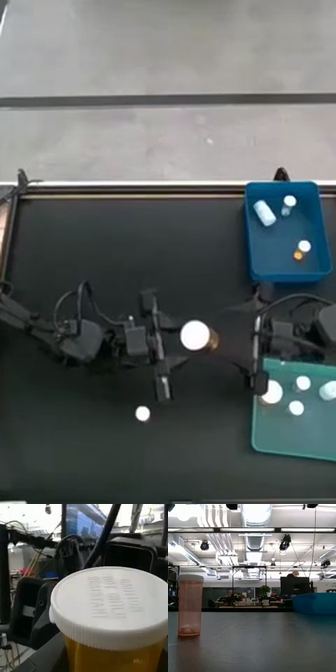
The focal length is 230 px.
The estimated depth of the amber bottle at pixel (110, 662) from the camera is 7.9 cm.
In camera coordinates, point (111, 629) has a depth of 7.0 cm.
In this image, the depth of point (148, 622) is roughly 7.2 cm.
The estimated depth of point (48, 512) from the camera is 468.7 cm.
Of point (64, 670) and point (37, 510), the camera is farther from point (37, 510).
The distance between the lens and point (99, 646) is 7.2 cm.
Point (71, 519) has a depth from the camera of 95.8 cm.
